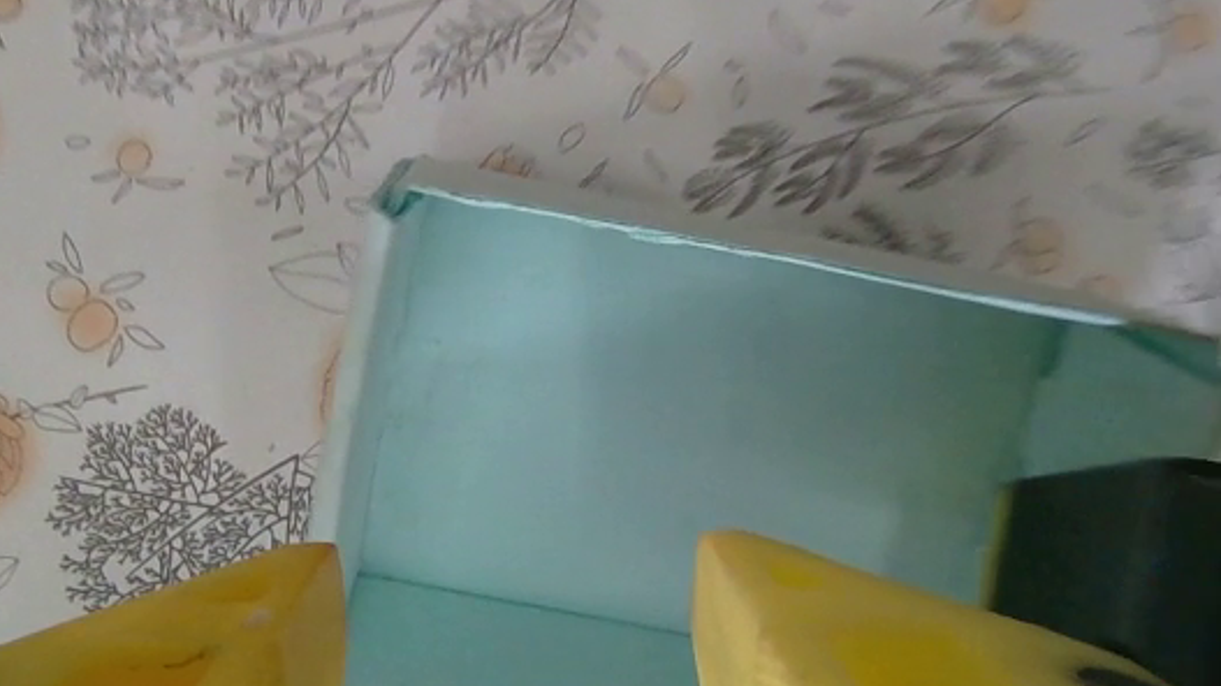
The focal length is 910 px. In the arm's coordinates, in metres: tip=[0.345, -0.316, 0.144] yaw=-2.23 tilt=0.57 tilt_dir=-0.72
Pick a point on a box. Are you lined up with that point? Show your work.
Box: pixel (589, 381)
Spot straight below the gripper: (494, 456)
Offset right in the image ≈ 0.024 m
Offset up in the image ≈ 0.017 m
Image right, in the arm's axes = (cos(yaw), sin(yaw)) = (cos(-2.23), sin(-2.23)) = (-0.612, -0.790)
Image up, in the arm's axes = (-sin(yaw), cos(yaw)) = (0.790, -0.612)
Move = offset right · image right + offset up · image up = 0.024 · (-0.612, -0.790) + 0.017 · (0.790, -0.612) = (-0.001, -0.029) m
Target = tip + move = (0.345, -0.316) + (-0.001, -0.029) = (0.344, -0.345) m
Distance to move = √((-0.001)² + (-0.029)²) = 0.029 m
Lined up (within 0.02 m)? 0.029 ≥ 0.02, so no
